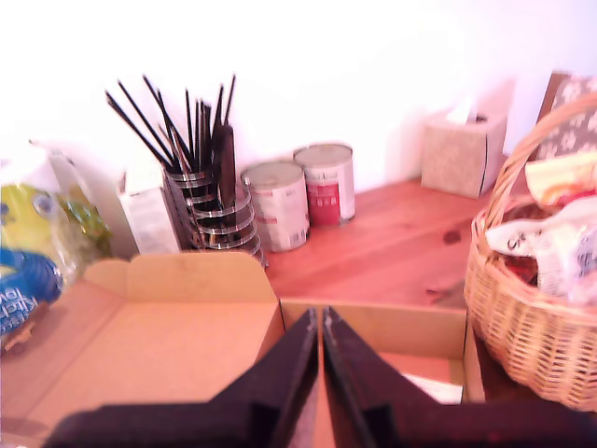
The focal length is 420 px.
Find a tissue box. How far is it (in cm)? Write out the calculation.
Pixel: (463, 158)
Opposite edges: (423, 153), (502, 156)
Size in pixels = √((502 − 423)² + (156 − 153)²) = 79 px
Actual size ≈ 13.6 cm
Depth = focal length × actual size ÷ size in pixels = 420 × 13.6 ÷ 79 = 72.3 cm
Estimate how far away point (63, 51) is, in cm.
55.0
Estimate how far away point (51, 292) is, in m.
0.510
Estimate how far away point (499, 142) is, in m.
0.741
